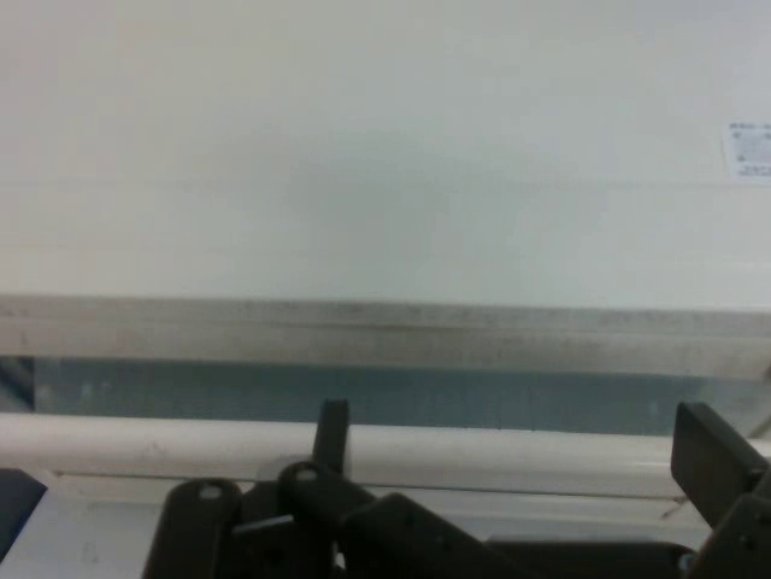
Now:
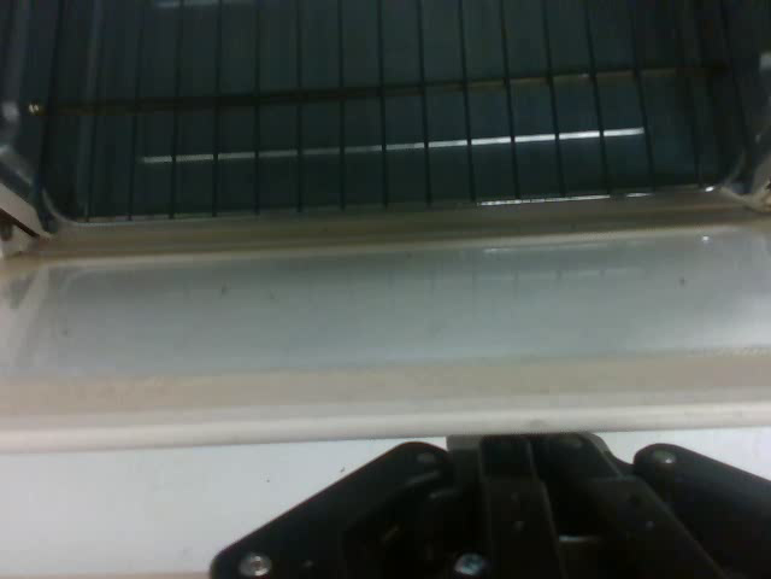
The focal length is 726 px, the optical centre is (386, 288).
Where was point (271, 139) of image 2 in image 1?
[285, 411]
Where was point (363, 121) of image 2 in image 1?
[357, 404]
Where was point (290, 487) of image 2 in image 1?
out of view
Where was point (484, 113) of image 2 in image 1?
[450, 409]
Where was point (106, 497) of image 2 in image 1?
out of view
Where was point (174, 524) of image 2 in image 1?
out of view
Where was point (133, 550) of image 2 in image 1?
out of view
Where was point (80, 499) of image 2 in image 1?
out of view
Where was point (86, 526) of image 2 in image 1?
out of view
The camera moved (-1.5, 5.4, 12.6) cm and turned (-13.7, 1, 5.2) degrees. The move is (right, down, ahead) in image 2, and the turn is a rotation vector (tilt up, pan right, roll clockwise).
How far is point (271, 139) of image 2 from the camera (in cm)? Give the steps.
In image 1: (285, 411)
Lens distortion: small
Without the rotation = (285, 411) rotated by (13.7, -1, -5.2) degrees = (277, 246)
Shift in y = 246 − 139 = 107 px
Pixels from centre = 246 − 288 = -42 px
Depth = (focal length × move down − pixels from centre × move ahead) / shift = (726 × 5.4 − (-42) × 12.6) / 107 = (3920.4 − (-529.2)) / 107 = 4449.6 / 107 = 41.6 cm
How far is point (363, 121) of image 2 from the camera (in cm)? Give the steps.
In image 1: (357, 404)
Lens distortion: small
Without the rotation = (357, 404) rotated by (13.7, -1, -5.2) degrees = (347, 232)
Shift in y = 232 − 121 = 111 px
Pixels from centre = 232 − 288 = -56 px
Depth = (focal length × move down − pixels from centre × move ahead) / shift = (726 × 5.4 − (-56) × 12.6) / 111 = (3920.4 − (-705.6)) / 111 = 4626 / 111 = 41.7 cm
